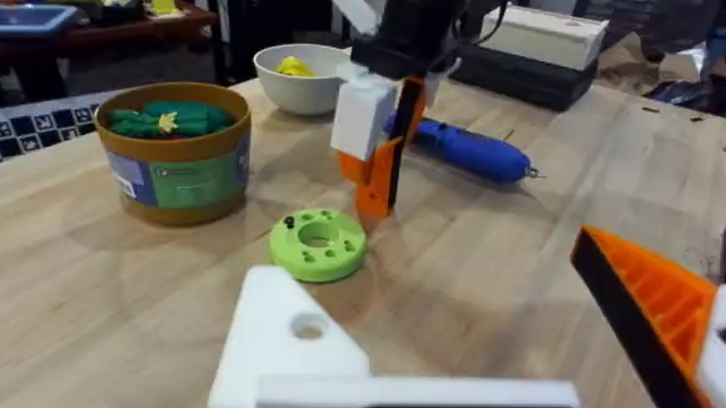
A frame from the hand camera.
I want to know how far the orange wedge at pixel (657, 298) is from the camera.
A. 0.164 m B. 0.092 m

A. 0.164 m

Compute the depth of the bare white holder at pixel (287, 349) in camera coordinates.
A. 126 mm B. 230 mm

A. 126 mm

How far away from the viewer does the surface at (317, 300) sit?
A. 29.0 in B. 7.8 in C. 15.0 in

C. 15.0 in

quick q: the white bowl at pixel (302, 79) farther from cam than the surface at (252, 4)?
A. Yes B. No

B. No

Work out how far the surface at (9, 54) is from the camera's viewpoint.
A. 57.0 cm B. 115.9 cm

B. 115.9 cm

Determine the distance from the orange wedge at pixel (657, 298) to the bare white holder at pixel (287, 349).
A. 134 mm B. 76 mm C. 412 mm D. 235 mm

A. 134 mm

